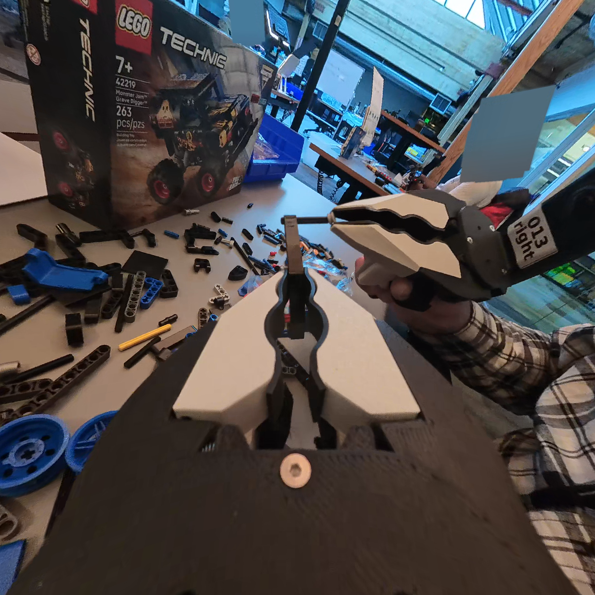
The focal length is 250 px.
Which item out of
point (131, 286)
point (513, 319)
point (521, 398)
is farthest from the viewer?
point (513, 319)

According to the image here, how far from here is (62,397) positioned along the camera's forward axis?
151 mm

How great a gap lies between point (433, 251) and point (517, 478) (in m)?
0.233

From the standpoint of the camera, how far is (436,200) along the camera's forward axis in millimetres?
198

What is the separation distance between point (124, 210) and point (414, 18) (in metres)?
7.561

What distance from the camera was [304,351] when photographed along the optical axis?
0.263m

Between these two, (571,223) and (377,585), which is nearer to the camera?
(377,585)

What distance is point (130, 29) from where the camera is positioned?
174 millimetres

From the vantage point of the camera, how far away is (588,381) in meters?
0.251

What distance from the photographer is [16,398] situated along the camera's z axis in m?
0.138

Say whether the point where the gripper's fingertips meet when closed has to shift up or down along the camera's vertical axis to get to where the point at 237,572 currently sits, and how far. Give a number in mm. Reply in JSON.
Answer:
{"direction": "down", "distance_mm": 57}

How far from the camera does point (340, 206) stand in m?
0.163

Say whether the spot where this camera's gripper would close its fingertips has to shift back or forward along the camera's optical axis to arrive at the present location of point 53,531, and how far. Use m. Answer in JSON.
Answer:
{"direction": "back", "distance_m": 0.107}

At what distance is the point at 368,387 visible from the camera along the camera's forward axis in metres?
0.069

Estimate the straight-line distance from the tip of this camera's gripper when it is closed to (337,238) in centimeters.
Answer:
39.1

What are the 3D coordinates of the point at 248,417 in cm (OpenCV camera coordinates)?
(-1.3, 3.3, 6.8)

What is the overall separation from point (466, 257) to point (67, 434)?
10.61 inches

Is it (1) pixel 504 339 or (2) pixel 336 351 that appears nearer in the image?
(2) pixel 336 351

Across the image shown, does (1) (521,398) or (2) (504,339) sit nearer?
(2) (504,339)

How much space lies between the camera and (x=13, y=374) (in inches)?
5.74

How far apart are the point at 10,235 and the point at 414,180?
2.331 meters

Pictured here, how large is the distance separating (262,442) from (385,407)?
0.148 meters

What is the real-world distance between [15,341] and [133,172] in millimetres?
168

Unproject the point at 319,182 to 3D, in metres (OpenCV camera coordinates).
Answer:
(0.182, -0.956, 2.078)

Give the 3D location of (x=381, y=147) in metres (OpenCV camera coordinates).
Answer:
(0.980, -1.763, 2.931)

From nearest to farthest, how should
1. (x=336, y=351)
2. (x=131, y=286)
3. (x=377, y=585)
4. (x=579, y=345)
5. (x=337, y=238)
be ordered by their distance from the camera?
(x=377, y=585), (x=336, y=351), (x=131, y=286), (x=579, y=345), (x=337, y=238)

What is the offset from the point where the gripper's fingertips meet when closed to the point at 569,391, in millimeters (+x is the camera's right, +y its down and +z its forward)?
(276, 111, 102)
